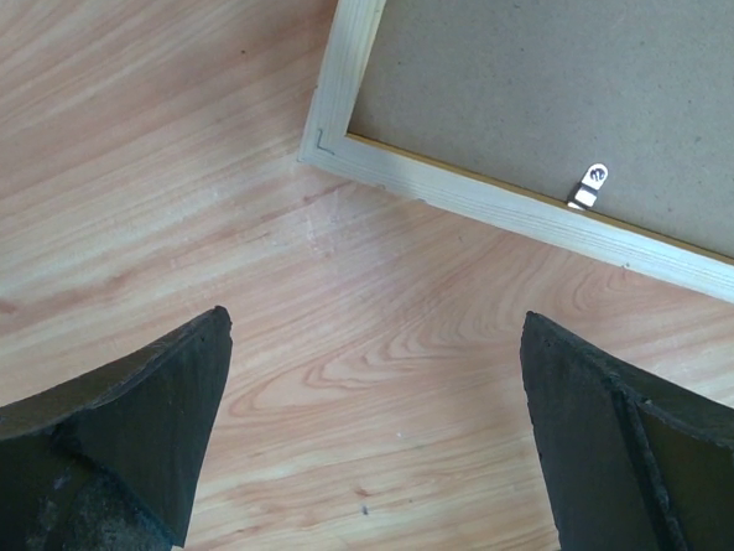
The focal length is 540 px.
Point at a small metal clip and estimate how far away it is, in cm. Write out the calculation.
Pixel: (586, 192)
Edges: (577, 208), (599, 164)
Span in the image = √((599 - 577)² + (208 - 164)²) = 49 px
Real span ≈ 1.9 cm
Depth = focal length × real span / span in the image = 540 × 1.9 / 49 = 20.9 cm
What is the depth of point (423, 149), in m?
0.20
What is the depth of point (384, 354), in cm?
24.8
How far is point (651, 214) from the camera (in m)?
0.21
